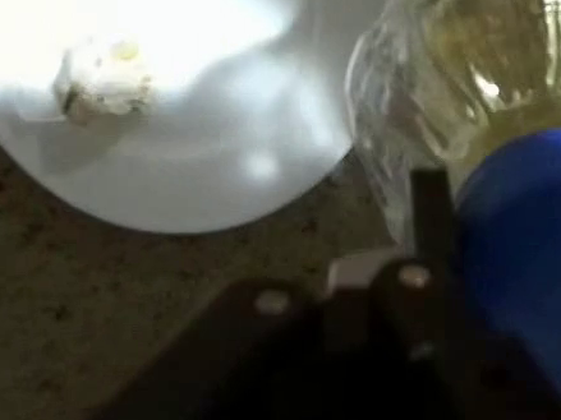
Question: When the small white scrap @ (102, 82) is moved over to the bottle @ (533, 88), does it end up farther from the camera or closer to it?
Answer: closer

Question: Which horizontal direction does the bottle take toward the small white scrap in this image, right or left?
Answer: left

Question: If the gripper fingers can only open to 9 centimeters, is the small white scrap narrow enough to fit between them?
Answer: yes

